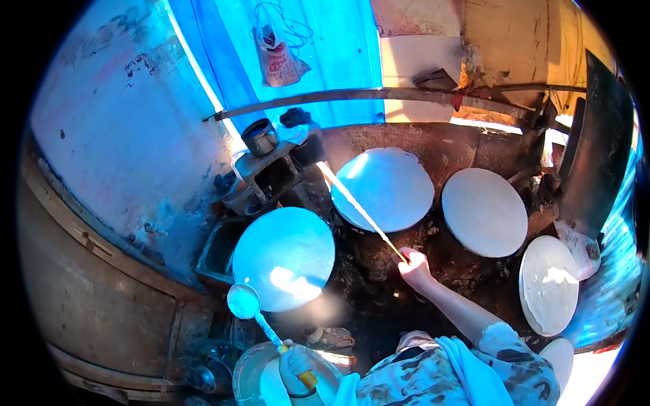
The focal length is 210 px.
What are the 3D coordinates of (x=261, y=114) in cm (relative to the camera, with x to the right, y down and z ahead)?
(-40.0, -52.6, 101.1)

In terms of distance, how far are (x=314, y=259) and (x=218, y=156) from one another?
944mm

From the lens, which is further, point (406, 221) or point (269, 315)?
point (269, 315)

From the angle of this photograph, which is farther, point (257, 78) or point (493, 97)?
point (257, 78)

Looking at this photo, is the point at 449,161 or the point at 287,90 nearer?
the point at 287,90

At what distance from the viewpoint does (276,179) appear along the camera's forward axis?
0.86 meters

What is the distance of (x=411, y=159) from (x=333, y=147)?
19.02 inches

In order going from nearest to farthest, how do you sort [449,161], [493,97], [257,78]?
[493,97] → [257,78] → [449,161]

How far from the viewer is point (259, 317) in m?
0.45

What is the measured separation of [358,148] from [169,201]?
40.84 inches

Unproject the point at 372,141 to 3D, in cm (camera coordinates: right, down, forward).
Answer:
(20.2, -34.9, 101.6)

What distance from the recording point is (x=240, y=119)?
105.7 centimetres

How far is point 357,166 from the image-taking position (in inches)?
31.90

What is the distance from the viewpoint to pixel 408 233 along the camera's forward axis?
74.9 cm

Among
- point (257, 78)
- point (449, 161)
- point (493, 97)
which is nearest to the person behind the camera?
point (493, 97)

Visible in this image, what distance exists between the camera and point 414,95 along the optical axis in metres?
0.69

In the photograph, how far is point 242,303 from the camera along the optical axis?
1.568 ft

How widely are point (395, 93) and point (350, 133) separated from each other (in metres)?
0.34

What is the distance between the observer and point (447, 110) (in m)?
0.73

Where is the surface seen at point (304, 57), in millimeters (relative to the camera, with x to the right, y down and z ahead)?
(-121, -632, 683)

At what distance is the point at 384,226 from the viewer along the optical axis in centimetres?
65.6

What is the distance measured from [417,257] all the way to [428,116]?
70.0 centimetres

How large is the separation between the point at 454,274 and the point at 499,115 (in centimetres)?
75.0
